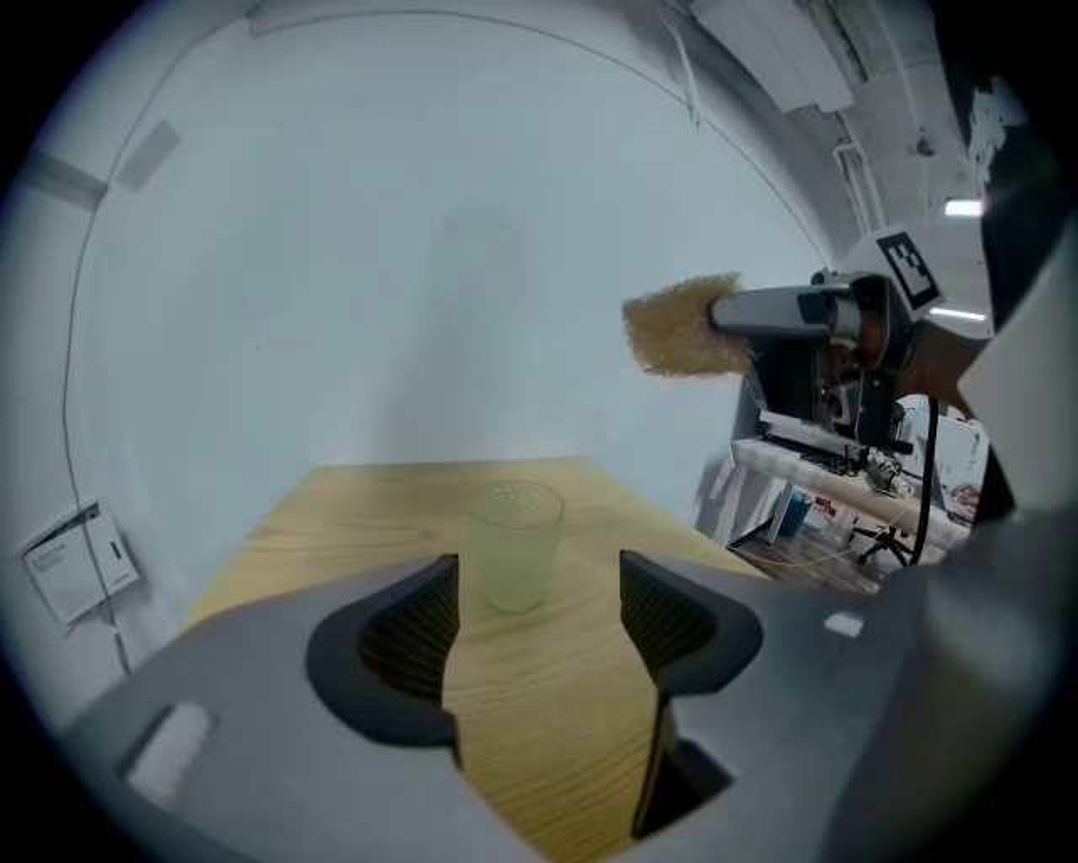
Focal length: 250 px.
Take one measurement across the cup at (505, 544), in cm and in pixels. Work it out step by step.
True size ≈ 6.4 cm
Edge pixels: (469, 539), (556, 552)
Apparent size = √((556 - 469)² + (552 - 539)²) = 88 px
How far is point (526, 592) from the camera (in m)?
0.18
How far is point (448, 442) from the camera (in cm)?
51.8
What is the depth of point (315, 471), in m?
0.40
